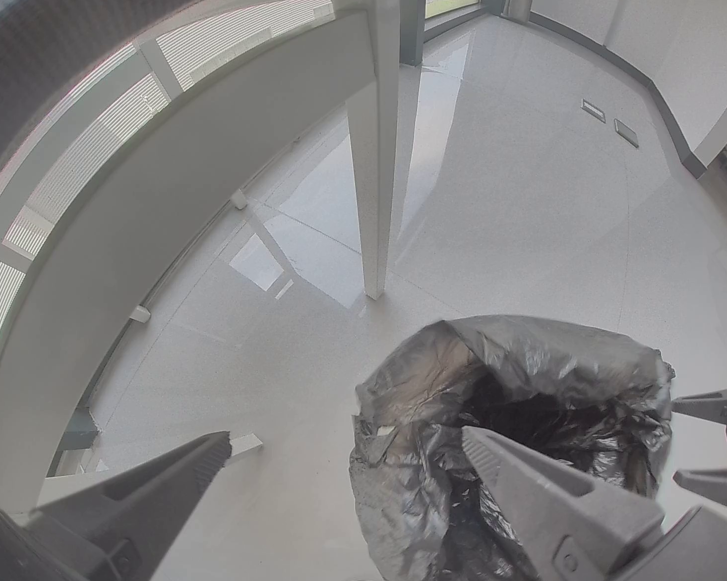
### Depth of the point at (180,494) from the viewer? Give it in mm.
51 millimeters

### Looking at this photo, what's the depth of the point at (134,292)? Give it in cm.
7.1 centimeters

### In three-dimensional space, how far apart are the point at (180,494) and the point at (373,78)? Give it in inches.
7.9 inches

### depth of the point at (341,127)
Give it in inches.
24.9 inches

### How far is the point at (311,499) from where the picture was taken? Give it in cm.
32.8 centimeters

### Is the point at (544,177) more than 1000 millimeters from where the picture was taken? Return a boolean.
false

